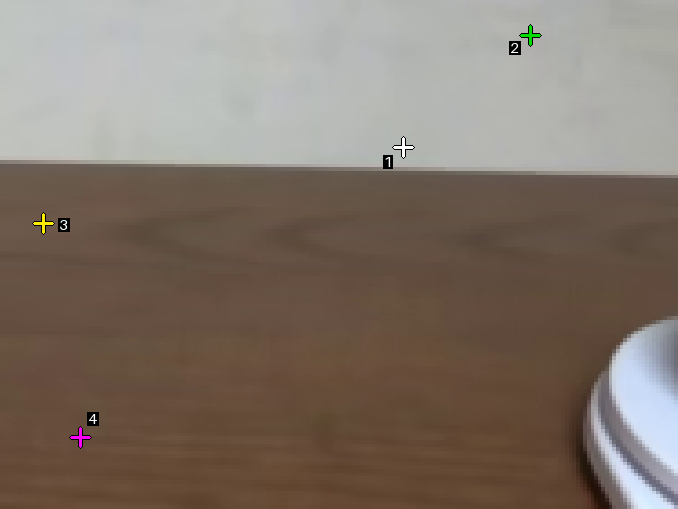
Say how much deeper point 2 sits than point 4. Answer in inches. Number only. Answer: 9.6
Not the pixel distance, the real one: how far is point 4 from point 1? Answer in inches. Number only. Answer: 13.3
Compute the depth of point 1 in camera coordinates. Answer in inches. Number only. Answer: 24.8
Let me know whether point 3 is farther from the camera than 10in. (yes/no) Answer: Yes
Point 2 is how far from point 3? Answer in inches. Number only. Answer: 13.0
